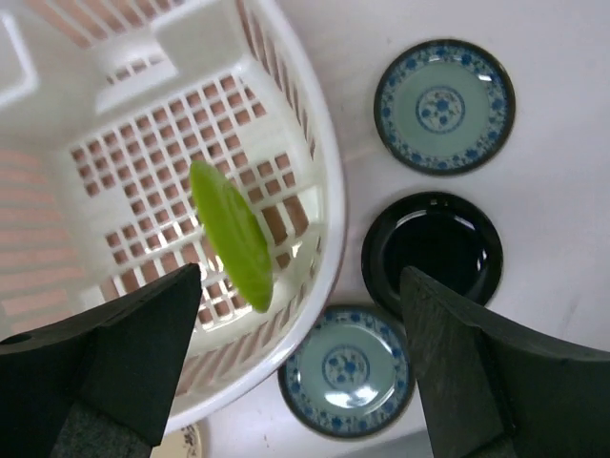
Which way, and how far, should the hand shift sideways to be centered on the blue patterned plate near x=445, y=95 in cm? Answer: 15.2cm right
How far must you still advance to be level with the black plate near x=437, y=233 in cm? Answer: 17.7cm
What is the projected distance from the fingertips to the blue patterned plate near x=445, y=95 along the approach direction in cm? Answer: 30.1cm
Is 20cm more than the distance from the fingertips to the dish rack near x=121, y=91? Return a boolean. Answer: false
How far is it, along the gripper's heading, from the fingertips to the lime-green plate near x=227, y=218 in cm? Answer: 11.2cm
